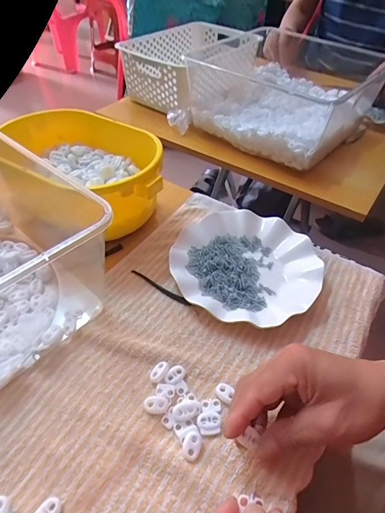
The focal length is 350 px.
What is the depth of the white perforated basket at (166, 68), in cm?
82.2
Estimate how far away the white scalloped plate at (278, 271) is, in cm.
44.6
